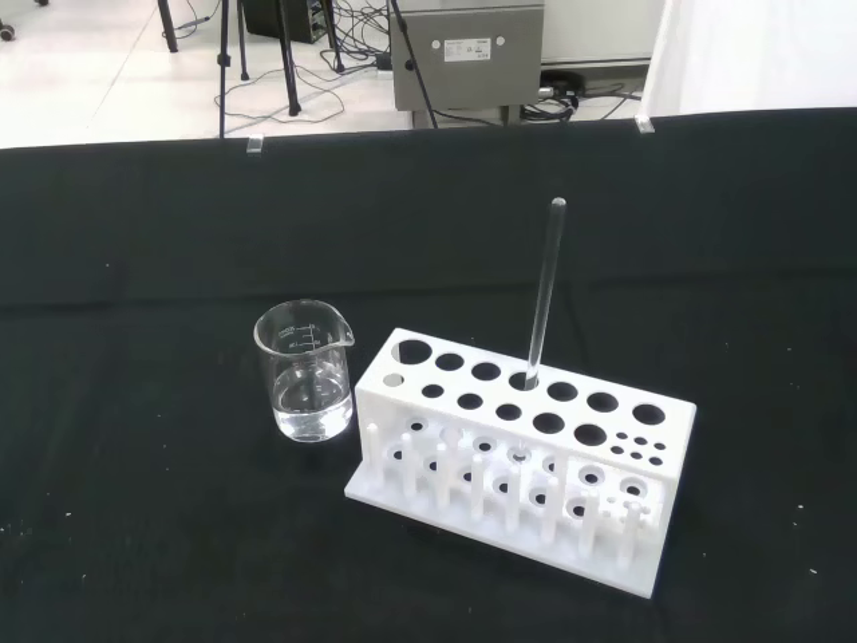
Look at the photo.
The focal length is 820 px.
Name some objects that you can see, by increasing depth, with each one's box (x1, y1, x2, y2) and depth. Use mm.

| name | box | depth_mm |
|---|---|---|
| glass stirring rod | [524, 198, 566, 391] | 471 |
| white test tube rack | [345, 330, 696, 597] | 546 |
| glass beaker | [254, 300, 354, 442] | 671 |
| white cloth | [641, 0, 857, 117] | 1403 |
| black tripod | [217, 0, 344, 139] | 2066 |
| gray metal box | [390, 0, 544, 111] | 2415 |

